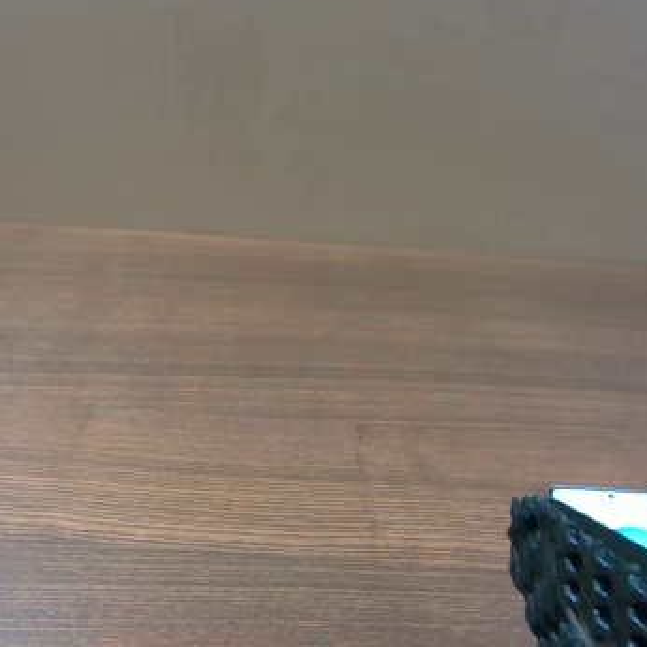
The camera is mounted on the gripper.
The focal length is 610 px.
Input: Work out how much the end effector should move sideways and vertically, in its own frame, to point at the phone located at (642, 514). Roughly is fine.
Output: Right: 0.22m; down: 0.17m
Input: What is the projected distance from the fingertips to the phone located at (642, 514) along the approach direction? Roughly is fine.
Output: 0.17m
